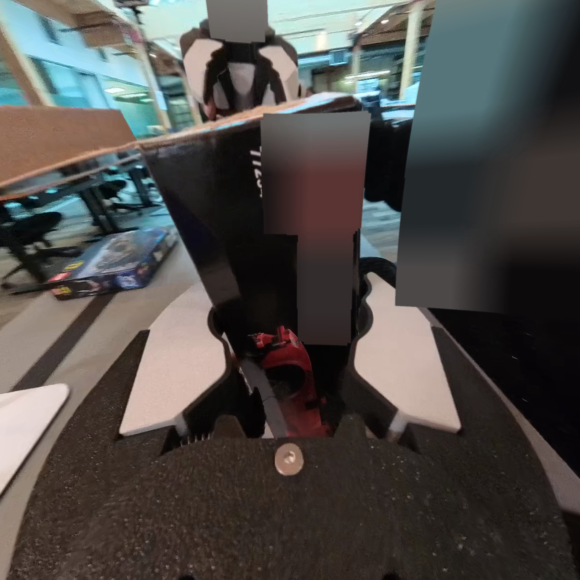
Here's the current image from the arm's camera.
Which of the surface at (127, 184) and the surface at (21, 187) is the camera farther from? the surface at (127, 184)
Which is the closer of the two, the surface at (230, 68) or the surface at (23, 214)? the surface at (230, 68)
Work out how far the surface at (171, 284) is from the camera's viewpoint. roughly 52.5 cm
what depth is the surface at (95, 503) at roughly 4.7 cm
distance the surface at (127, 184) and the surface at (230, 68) roughly 404.4 cm
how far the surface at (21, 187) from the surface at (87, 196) roughly 341.9 cm
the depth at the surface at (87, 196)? roughly 262.3 cm
